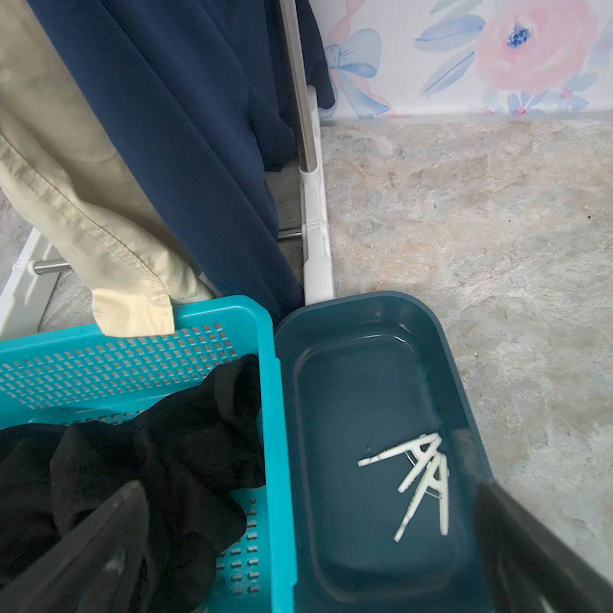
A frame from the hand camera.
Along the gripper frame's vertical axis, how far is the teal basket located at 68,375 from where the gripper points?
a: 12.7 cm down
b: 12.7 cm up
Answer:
a: 12.7 cm down
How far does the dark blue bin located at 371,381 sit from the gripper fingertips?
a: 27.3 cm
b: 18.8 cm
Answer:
a: 27.3 cm
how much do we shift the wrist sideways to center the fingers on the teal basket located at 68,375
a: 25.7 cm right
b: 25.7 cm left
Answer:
b: 25.7 cm left
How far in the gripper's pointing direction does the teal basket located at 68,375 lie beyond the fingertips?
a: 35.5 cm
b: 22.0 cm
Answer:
b: 22.0 cm
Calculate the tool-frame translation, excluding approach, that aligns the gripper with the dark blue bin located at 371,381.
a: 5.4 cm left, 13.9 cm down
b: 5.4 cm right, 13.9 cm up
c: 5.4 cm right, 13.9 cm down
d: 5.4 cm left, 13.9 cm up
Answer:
c: 5.4 cm right, 13.9 cm down
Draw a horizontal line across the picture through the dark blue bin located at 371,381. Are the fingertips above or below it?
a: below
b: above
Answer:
a: below
